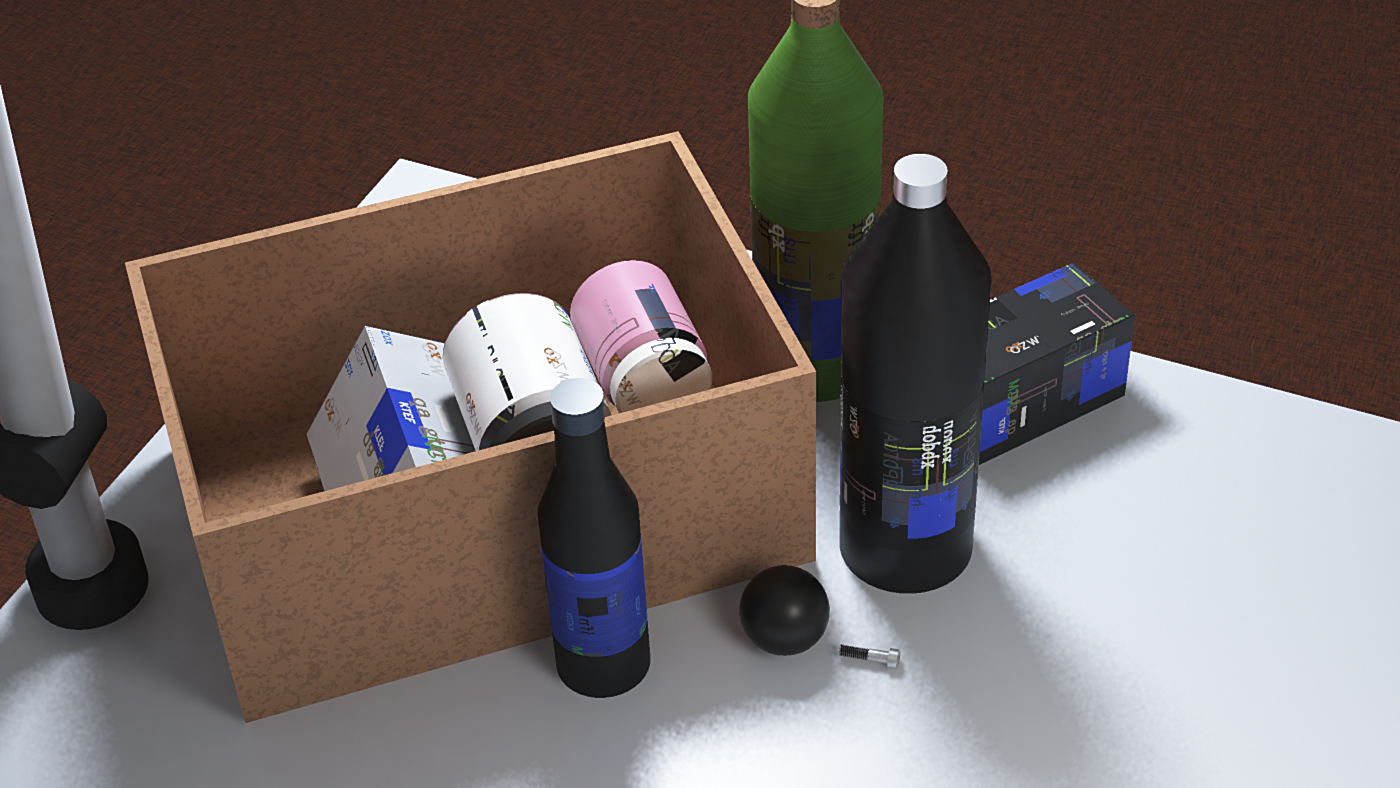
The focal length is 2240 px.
Of the bottle at pixel <813, 176> and the spot at pixel <983, 98>, the camera is farther from the spot at pixel <983, 98>.
Weighing the spot at pixel <725, 201> against the bolt at pixel <872, 655> for camera distance, the nearer is the bolt at pixel <872, 655>.
The depth at the spot at pixel <1267, 0> is 3.13 metres.
Comparing how far the spot at pixel <1004, 289> and the spot at pixel <711, 194> are from the camera, the nearer is the spot at pixel <711, 194>.
The extra depth of the spot at pixel <648, 111> over the spot at pixel <372, 543> is 1.67 metres.
Measured point to point, the bottle at pixel <813, 176> and the spot at pixel <1004, 289> are 1.29 metres apart.
